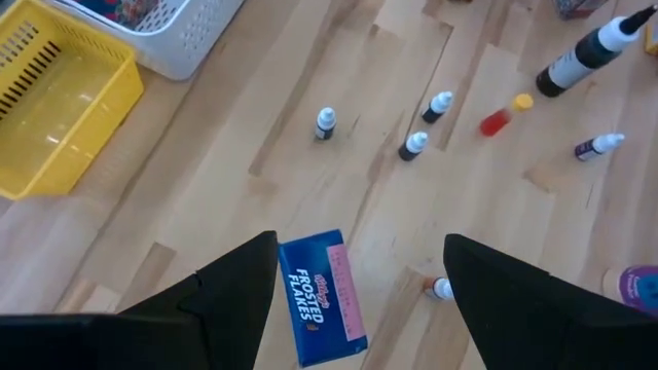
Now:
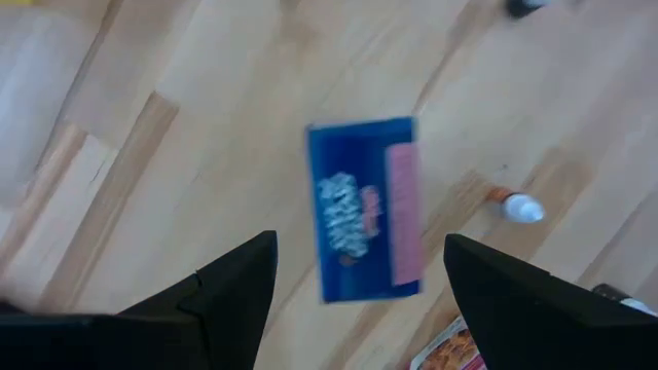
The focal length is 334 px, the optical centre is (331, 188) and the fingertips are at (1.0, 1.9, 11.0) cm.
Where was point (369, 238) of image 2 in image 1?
[324, 309]
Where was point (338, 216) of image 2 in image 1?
[302, 297]
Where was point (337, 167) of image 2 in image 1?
[297, 265]
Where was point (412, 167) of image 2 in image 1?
[346, 260]
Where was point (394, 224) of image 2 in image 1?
[339, 297]
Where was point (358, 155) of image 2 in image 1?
[308, 256]
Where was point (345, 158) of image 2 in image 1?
[301, 259]
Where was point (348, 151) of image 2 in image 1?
[302, 254]
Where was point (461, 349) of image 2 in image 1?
out of view
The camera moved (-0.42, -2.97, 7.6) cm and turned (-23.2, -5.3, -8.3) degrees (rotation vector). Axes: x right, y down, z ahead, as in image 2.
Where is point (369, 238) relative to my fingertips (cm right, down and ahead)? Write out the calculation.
Match in image 1: (324, 309)
Lens distortion: small
Without the rotation = (324, 309) rotated by (23.2, 5.3, 8.3) degrees = (348, 169)
Disparity in y = 169 - 238 = -69 px
Pixels from centre = 169 - 188 = -19 px
Depth = (focal length * move down - pixels from centre * move ahead) / disparity = (334 * (-2.97) - (-19) * 7.6) / (-69) = (-991.98 - (-144.4)) / (-69) = -847.58 / (-69) = 12.3 cm
Right of the camera = (x - centre x) * depth / focal length = (369 - 331) * 12.3 / 334 = 1.4 cm
Down from the camera = (y - centre y) * depth / focal length = (238 - 188) * 12.3 / 334 = 1.8 cm
From the fingertips = (right, down, depth) - fingertips = (1.4, 1.8, 12.3) - (1.0, 1.9, 11.0) = (0.4, -0.1, 1.3) cm
If I closed now, would that point be between the fingertips? maybe
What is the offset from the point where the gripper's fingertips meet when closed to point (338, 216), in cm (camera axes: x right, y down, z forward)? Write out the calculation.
Match in image 1: (302, 297)
Lens distortion: small
Without the rotation = (302, 297) rotated by (23.2, 5.3, 8.3) degrees = (329, 155)
Disparity in y = 155 - 216 = -61 px
Pixels from centre = 155 - 188 = -33 px
Depth = (focal length * move down - pixels from centre * move ahead) / disparity = (334 * (-2.97) - (-33) * 7.6) / (-61) = (-991.98 - (-250.8)) / (-61) = -741.18 / (-61) = 12.2 cm
Right of the camera = (x - centre x) * depth / focal length = (338 - 331) * 12.2 / 334 = 0.3 cm
Down from the camera = (y - centre y) * depth / focal length = (216 - 188) * 12.2 / 334 = 1.0 cm
From the fingertips = (right, down, depth) - fingertips = (0.3, 1.0, 12.2) - (1.0, 1.9, 11.0) = (-0.7, -0.9, 1.2) cm
If I closed now, would that point be between the fingertips? maybe
